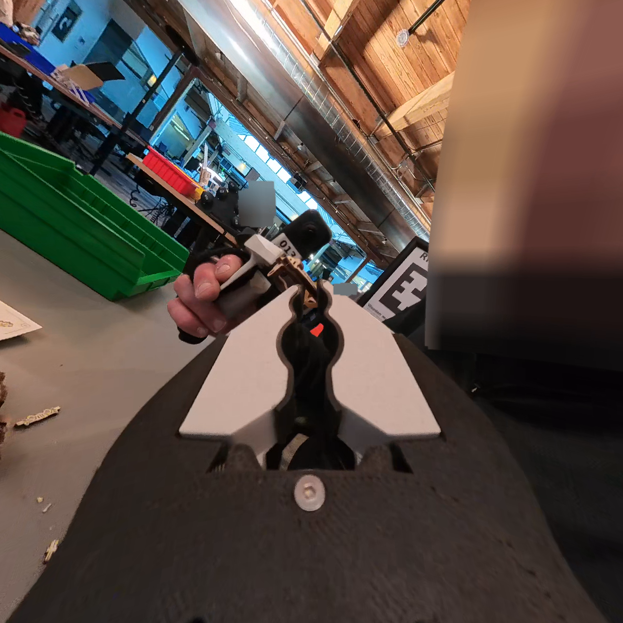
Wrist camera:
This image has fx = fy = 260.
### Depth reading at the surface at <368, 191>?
4.50 metres

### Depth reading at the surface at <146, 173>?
1.51 metres

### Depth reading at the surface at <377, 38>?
2.99 metres

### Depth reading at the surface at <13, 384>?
0.23 metres

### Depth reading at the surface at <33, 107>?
2.50 metres

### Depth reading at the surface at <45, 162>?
0.49 metres

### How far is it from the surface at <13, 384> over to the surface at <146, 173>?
1.68 metres

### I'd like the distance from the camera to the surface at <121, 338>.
0.38 metres

